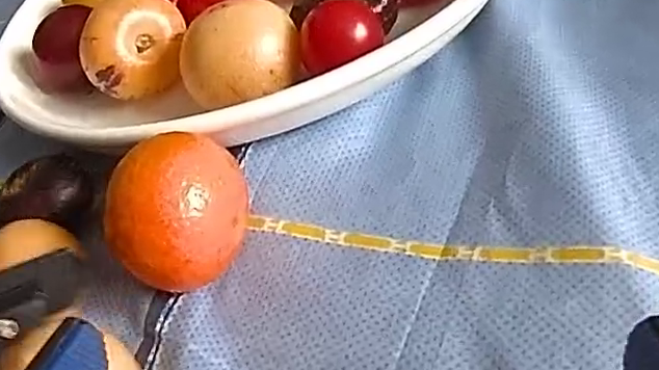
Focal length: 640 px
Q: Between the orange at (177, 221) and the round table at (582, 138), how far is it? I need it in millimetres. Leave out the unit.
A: 129
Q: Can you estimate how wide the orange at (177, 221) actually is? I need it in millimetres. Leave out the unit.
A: 42
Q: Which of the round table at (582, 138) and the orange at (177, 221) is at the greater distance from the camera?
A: round table
